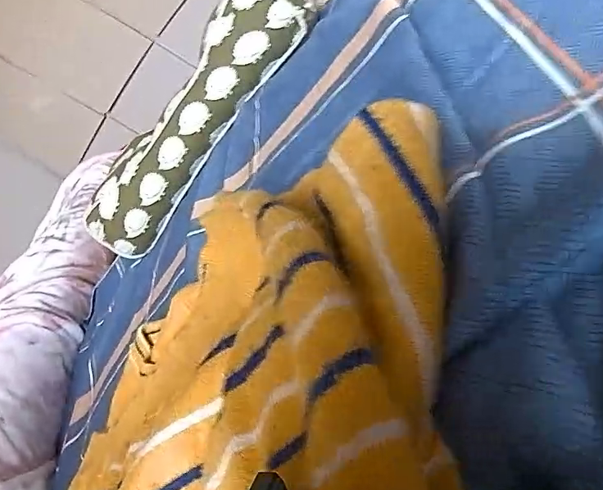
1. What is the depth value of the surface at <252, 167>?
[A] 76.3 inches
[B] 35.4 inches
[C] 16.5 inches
C
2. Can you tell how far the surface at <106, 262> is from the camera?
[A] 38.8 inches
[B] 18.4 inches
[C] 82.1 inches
A
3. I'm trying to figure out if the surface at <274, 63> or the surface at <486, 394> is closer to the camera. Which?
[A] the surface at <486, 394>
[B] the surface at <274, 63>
A
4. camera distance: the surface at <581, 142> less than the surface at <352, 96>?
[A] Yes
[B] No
A
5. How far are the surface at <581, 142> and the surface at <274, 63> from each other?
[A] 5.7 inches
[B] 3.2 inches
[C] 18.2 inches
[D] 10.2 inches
C
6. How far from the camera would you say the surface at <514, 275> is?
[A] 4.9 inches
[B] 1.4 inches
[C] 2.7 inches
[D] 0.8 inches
A
